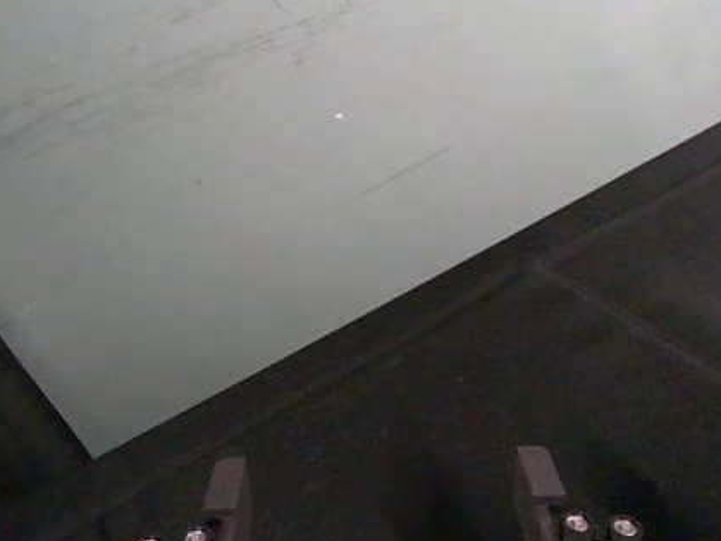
I need to know: is the spot at (436,64) over 100 cm from the camera? Return a boolean. False
Can you tell how far the spot at (613,405) is from the camera? Report lengths in cm. 32.0 cm.
Depth-wise, which is further back, the spot at (288,76) or the spot at (506,155)? The spot at (506,155).
So how far away from us is the spot at (572,412) in this picture? Report lengths in cm. 32.5 cm.
how far behind the spot at (651,538), depth-wise, is the spot at (336,40)? Report lengths in cm. 41.1 cm.
How far would I have to move to get from the spot at (506,155) to the spot at (572,412) in a straight line? Report lengths in cm. 51.8 cm.
